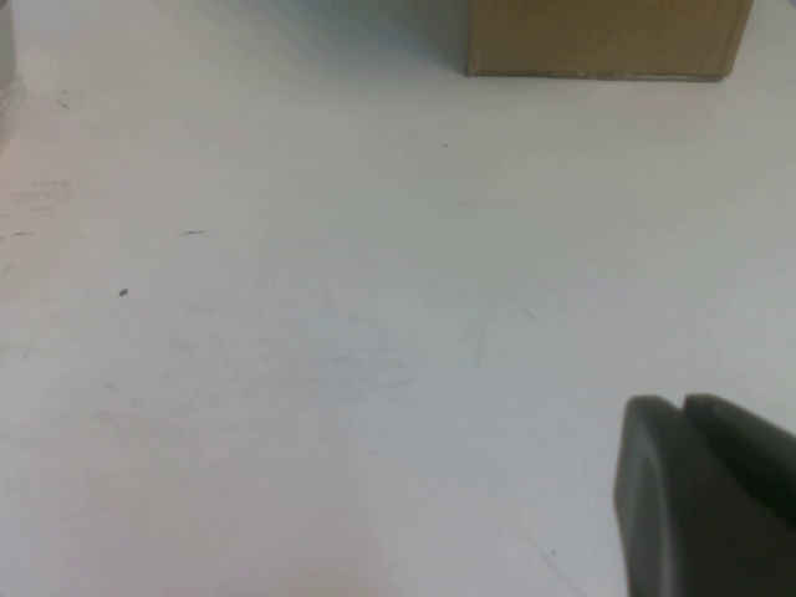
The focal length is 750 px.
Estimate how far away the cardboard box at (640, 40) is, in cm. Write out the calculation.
Physical size ≈ 15.4 cm
Edge pixels: (468, 40), (740, 40)
Size in the image = 740 - 468 = 272 px
Depth = focal length × physical size / size in the image = 750 × 15.4 / 272 = 42.5 cm
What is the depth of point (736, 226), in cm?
35.3
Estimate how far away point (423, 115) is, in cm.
43.2
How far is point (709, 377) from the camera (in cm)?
28.5
